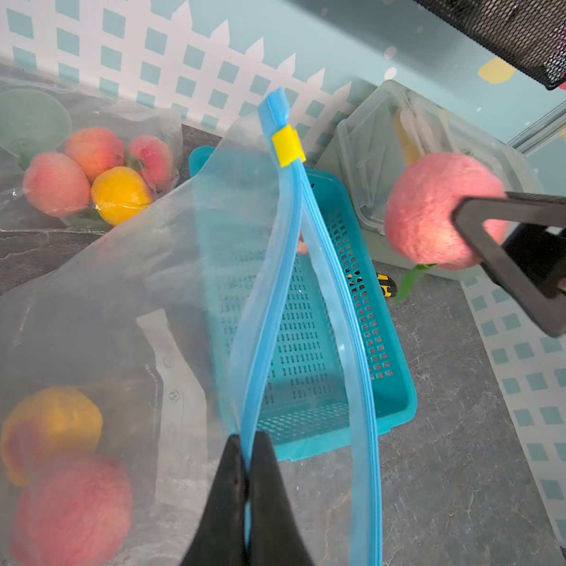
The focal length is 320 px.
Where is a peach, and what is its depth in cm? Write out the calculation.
Position in the image: (93, 148)
Opposite edges: (79, 131), (111, 168)
Apparent size = sqrt((111 - 79)**2 + (168 - 131)**2) = 49 px
Real size ~ 6.3 cm
Distance from the camera = focal length * real size / apparent size = 320 * 6.3 / 49 = 41.1 cm
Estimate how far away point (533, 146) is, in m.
0.70
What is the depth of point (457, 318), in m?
0.69
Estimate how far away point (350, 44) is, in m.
0.52
